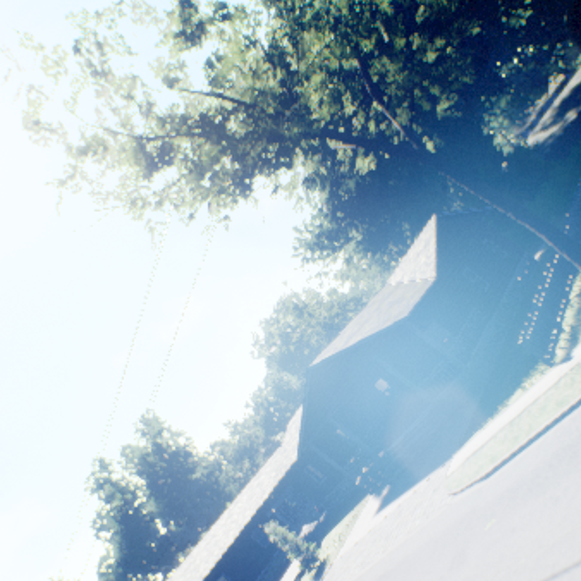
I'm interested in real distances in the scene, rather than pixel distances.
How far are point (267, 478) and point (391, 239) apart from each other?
25.5 meters

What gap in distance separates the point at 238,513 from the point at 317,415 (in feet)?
78.1

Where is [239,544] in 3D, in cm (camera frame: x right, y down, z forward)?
(-406, 2098, 4290)

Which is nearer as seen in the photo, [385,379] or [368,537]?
[368,537]

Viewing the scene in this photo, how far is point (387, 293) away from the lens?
31.5 meters

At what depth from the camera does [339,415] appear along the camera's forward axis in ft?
112

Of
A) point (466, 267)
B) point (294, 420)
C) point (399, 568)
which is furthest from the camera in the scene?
point (294, 420)

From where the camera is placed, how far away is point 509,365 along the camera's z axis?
21.3 m

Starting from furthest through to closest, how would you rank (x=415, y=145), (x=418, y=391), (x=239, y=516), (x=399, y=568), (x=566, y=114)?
(x=566, y=114) > (x=239, y=516) > (x=418, y=391) > (x=415, y=145) > (x=399, y=568)

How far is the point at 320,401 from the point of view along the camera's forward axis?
91.0 feet

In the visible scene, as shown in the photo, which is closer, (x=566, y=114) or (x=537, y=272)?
(x=537, y=272)

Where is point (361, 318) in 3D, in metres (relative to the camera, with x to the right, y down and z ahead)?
(3.92, 1.70, 29.21)

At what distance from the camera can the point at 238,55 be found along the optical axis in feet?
61.6

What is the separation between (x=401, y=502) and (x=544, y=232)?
1154cm

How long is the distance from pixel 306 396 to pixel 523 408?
44.2 feet

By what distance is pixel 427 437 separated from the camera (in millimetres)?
23776

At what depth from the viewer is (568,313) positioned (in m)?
19.1

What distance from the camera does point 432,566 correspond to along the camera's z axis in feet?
42.7

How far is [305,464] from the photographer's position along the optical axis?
123 feet

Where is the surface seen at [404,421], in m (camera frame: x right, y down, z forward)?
(6.36, 7.33, 29.09)

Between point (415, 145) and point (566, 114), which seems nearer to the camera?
point (415, 145)

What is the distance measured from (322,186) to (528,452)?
34.5m

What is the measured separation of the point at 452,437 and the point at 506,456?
25.1 ft
